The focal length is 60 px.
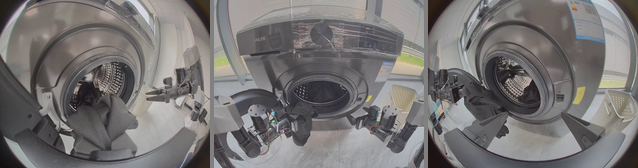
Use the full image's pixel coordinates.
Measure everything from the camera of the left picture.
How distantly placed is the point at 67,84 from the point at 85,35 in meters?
0.098

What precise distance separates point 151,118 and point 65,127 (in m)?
1.003

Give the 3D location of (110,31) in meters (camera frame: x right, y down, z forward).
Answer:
(0.012, -0.114, 0.096)

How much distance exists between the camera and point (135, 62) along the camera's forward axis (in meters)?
0.187

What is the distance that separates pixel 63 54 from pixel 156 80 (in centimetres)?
255.5

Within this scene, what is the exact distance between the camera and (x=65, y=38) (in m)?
0.066

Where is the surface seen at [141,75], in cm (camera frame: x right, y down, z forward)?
(18.1, -4.4, 25.1)

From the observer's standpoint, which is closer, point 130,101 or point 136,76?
point 136,76

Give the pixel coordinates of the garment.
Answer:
[103,118]

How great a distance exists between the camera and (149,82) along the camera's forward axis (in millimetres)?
1693

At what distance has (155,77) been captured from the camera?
1653 mm

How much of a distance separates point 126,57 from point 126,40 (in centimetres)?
5.1

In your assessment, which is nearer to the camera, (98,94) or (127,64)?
(127,64)

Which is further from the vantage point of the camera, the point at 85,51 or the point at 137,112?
the point at 137,112

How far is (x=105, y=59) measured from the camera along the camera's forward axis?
0.122 meters

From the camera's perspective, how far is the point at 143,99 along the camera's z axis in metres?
0.554

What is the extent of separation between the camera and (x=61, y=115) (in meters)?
0.113

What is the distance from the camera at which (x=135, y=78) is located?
0.235 metres
